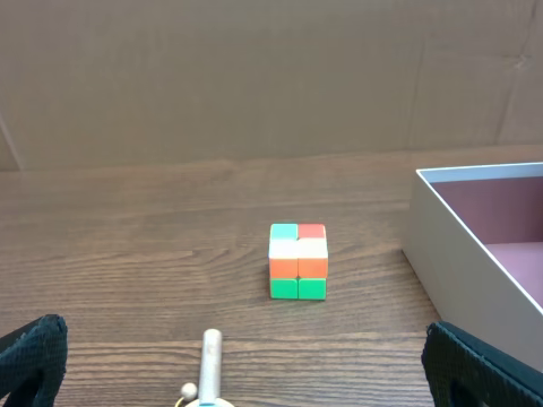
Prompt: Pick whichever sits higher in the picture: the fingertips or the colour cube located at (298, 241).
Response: the colour cube located at (298, 241)

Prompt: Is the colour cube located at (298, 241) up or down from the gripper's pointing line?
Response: down

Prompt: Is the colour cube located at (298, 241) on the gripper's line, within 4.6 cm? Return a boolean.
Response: false

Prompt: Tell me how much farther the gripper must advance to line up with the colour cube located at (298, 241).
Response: 20.4 cm

